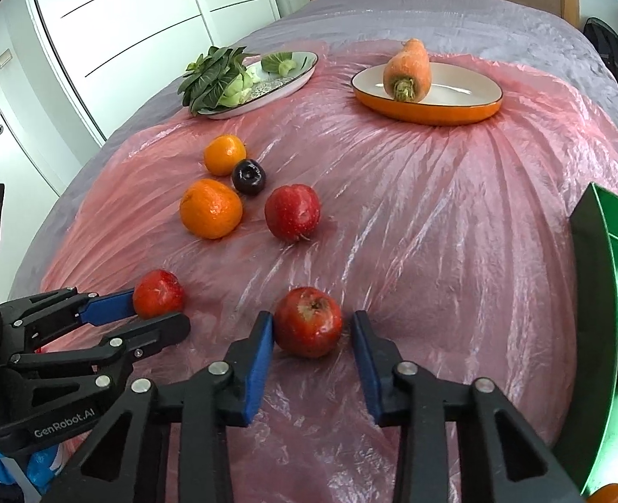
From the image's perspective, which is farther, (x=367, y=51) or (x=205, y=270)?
(x=367, y=51)

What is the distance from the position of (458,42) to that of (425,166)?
450 mm

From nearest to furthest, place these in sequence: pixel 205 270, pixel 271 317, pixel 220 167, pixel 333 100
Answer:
pixel 271 317 < pixel 205 270 < pixel 220 167 < pixel 333 100

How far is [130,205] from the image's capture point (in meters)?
0.214

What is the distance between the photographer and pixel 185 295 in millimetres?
153

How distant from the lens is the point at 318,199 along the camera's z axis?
0.151m

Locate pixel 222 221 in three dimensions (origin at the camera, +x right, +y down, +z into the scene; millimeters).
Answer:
(-58, -20, 168)

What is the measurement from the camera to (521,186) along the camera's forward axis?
0.407ft

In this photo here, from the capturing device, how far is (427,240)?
0.414 feet

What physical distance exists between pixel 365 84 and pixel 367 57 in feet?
0.391

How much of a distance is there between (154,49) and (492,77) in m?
1.140

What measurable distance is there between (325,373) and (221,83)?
1.082ft

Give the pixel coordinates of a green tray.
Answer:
(596, 271)

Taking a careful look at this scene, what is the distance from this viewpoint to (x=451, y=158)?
155 millimetres

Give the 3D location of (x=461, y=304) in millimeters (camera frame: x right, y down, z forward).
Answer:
(68, 24, 103)

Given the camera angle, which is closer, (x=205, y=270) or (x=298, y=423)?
(x=298, y=423)

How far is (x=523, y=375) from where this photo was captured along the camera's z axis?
7.6 cm

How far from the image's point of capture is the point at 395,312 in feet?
0.364
